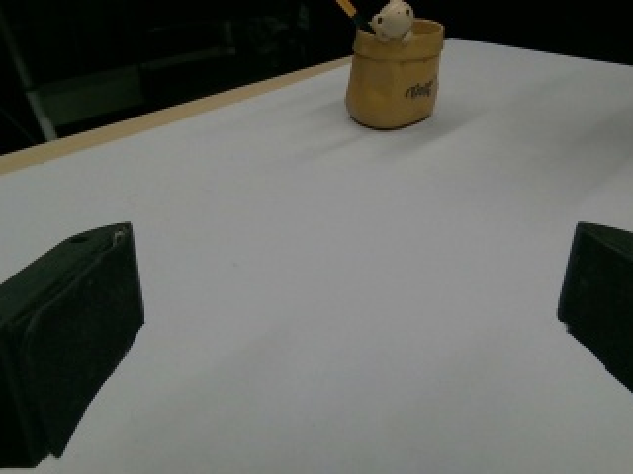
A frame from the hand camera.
depth order pixel column 198, row 307 vs pixel column 246, row 239 - farther:
Pixel column 246, row 239
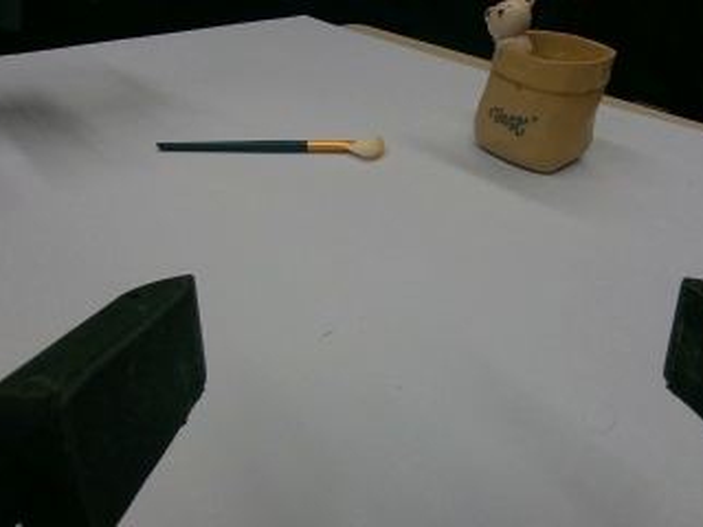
depth order pixel column 326, row 47 vs pixel column 581, row 359 - farther:
Pixel column 326, row 47
